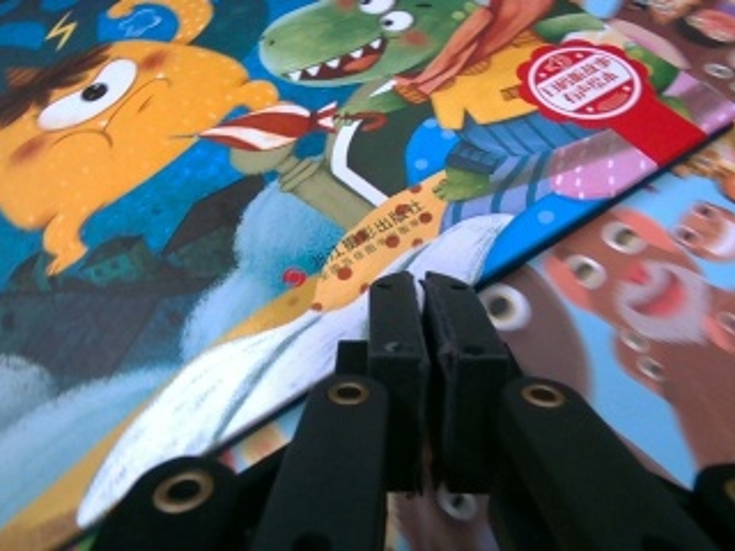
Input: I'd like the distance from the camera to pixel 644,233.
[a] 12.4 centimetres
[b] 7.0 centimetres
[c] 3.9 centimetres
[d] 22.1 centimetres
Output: a
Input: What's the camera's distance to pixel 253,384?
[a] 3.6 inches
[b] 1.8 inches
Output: a
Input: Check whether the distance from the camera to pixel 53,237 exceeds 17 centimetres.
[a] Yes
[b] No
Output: b
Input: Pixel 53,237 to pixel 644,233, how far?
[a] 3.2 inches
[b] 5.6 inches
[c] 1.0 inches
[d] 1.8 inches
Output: b
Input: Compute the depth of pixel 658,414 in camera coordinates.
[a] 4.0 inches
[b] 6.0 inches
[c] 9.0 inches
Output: a
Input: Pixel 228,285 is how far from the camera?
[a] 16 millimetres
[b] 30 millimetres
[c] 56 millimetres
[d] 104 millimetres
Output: d
